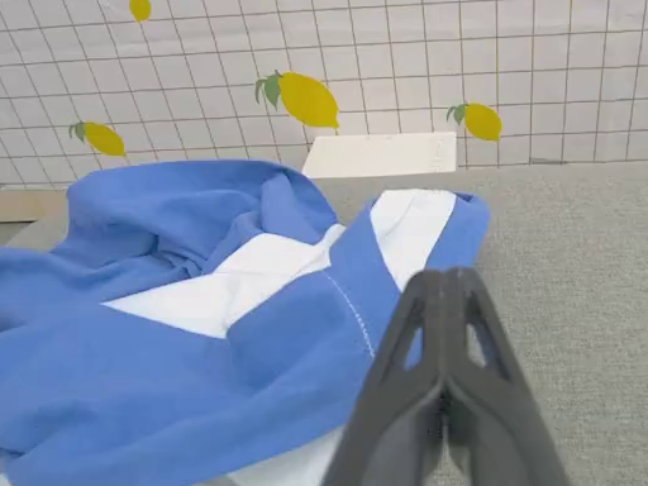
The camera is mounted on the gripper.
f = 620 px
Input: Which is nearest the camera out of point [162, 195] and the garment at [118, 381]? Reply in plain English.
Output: That would be the garment at [118, 381].
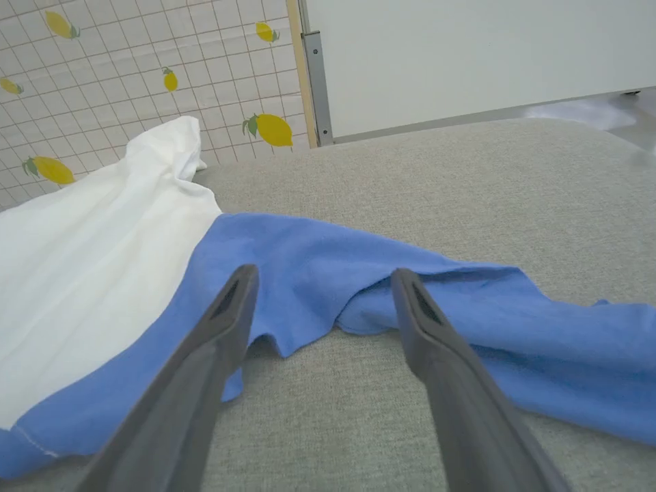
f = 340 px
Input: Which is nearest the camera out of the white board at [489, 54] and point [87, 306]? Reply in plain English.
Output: That would be point [87, 306].
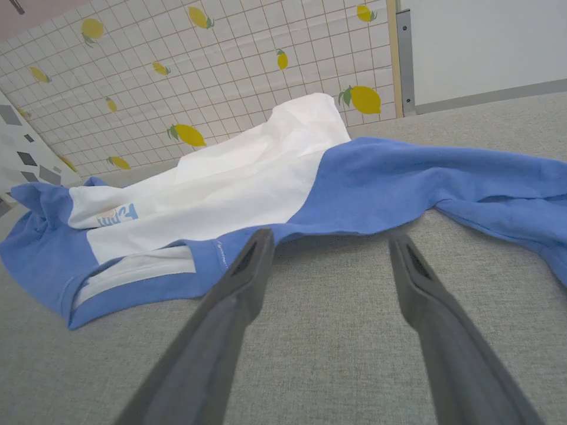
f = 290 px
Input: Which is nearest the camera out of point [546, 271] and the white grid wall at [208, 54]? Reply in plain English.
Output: That would be point [546, 271].
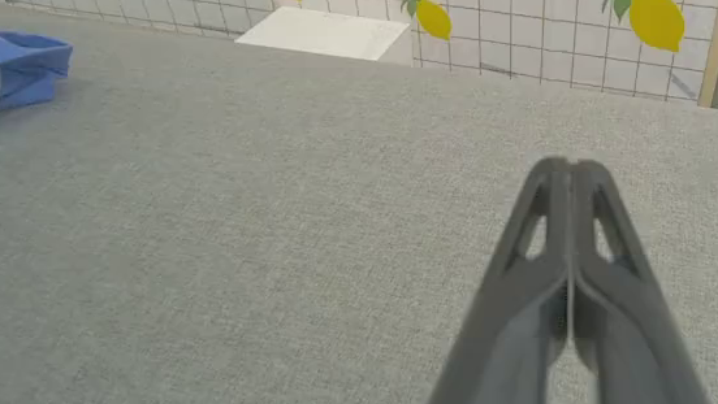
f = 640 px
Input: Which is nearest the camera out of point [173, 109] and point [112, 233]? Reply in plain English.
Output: That would be point [112, 233].
